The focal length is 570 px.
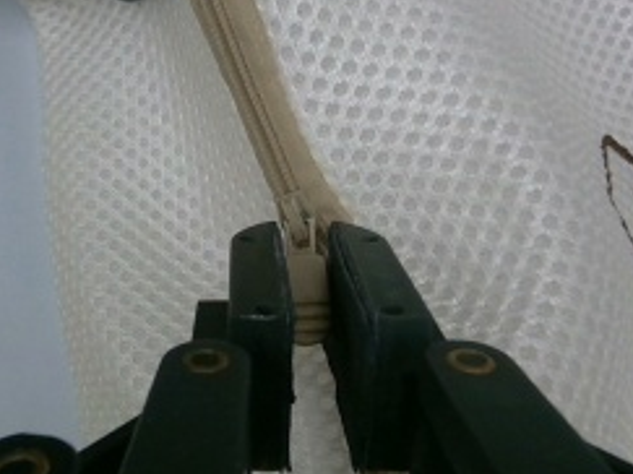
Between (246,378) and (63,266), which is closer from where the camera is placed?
(246,378)

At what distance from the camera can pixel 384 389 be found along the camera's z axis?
0.075 metres

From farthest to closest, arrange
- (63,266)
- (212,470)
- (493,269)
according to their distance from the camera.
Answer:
(63,266) > (493,269) > (212,470)

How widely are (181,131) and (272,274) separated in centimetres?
5.8

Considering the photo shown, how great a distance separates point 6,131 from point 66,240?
49 mm

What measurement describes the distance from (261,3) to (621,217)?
4.14 inches

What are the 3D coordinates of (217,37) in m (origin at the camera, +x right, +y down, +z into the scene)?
(-0.018, -0.036, 0.101)

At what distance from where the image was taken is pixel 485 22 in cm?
12.2

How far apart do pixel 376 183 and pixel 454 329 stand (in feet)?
0.094

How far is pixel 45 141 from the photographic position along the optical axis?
141mm

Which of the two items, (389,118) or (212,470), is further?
(389,118)

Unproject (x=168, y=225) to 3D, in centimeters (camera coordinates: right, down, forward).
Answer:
(-3.3, -0.3, 12.4)

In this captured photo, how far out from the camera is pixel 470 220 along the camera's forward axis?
0.100 meters

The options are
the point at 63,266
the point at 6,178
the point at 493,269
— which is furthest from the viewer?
the point at 6,178

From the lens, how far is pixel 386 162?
0.332 ft

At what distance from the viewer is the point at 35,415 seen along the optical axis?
0.145 meters

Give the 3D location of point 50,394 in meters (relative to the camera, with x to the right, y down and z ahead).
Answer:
(-0.072, 0.043, 0.146)

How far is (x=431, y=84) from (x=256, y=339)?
56 mm

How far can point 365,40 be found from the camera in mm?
102

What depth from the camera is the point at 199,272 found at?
0.120 metres

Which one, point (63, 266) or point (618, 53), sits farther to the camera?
point (618, 53)

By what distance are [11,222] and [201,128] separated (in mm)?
71

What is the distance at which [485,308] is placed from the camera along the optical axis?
0.101 meters
